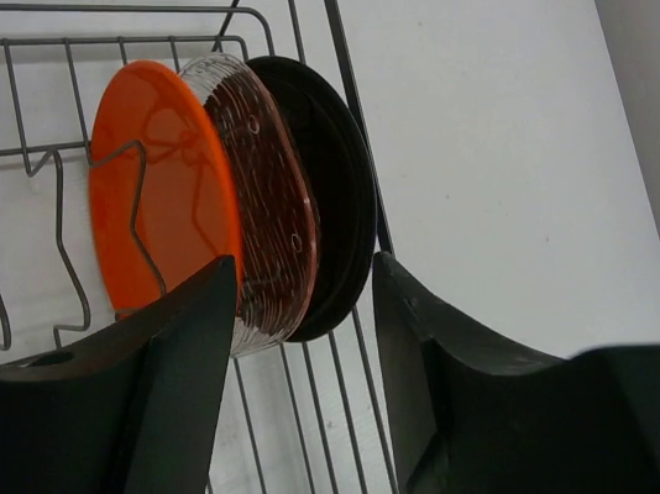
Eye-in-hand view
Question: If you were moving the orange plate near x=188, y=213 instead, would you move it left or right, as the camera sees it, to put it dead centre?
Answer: right

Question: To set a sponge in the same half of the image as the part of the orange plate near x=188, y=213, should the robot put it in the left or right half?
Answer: left

